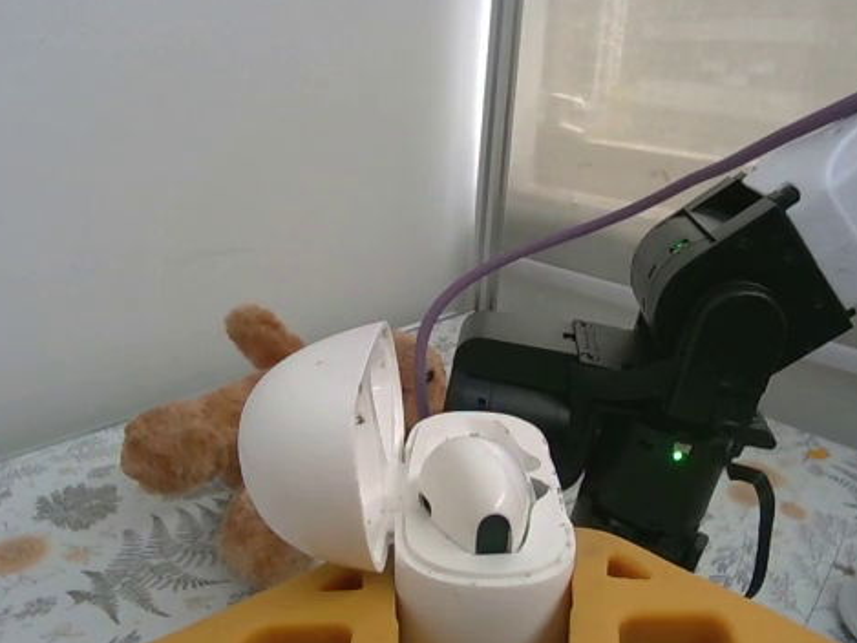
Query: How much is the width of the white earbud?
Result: 0.5 inches
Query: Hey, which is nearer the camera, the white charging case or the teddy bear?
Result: the white charging case
